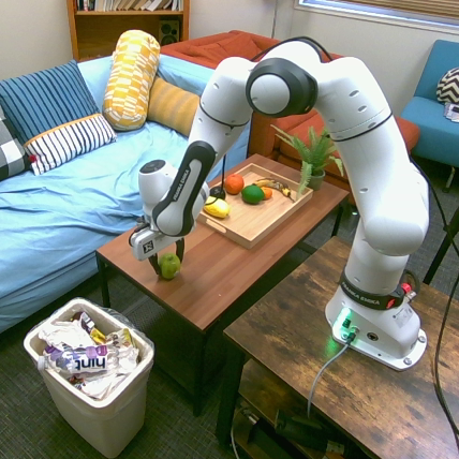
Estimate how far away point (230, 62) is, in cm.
82.7
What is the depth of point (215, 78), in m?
0.86
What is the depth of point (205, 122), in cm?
88.3
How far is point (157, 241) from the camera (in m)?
1.15
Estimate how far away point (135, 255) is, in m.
1.14
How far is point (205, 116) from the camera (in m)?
0.88
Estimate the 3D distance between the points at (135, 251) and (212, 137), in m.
0.40
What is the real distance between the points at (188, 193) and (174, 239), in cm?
28.2
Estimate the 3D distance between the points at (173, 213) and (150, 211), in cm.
14.4
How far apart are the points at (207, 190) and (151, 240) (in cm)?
21.1
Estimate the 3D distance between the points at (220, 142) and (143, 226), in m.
0.35
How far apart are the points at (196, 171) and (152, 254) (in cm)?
35.4
